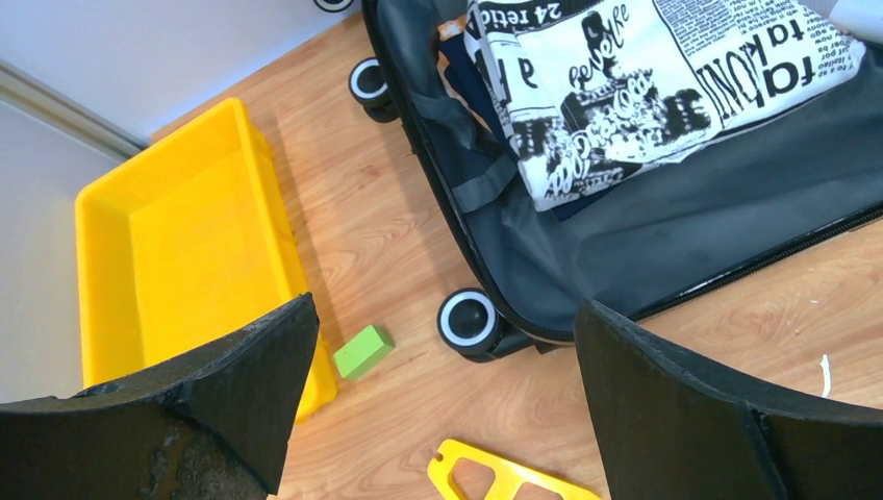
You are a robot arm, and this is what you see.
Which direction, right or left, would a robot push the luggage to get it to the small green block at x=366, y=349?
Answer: left
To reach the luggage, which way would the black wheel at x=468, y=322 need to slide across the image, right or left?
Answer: right
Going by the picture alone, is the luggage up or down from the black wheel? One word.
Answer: up
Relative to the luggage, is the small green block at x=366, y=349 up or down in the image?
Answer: down
